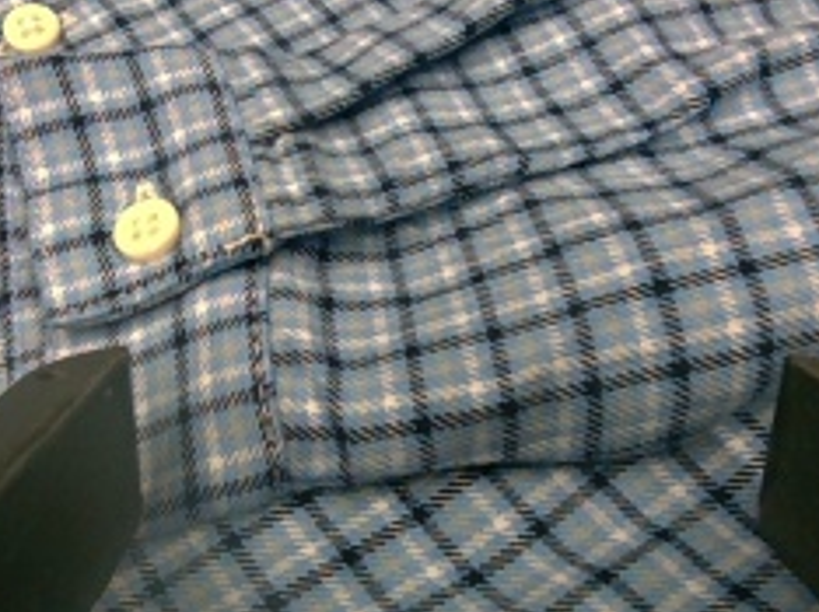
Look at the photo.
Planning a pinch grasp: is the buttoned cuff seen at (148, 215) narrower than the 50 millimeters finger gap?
yes

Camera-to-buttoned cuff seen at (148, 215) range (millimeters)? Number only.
112

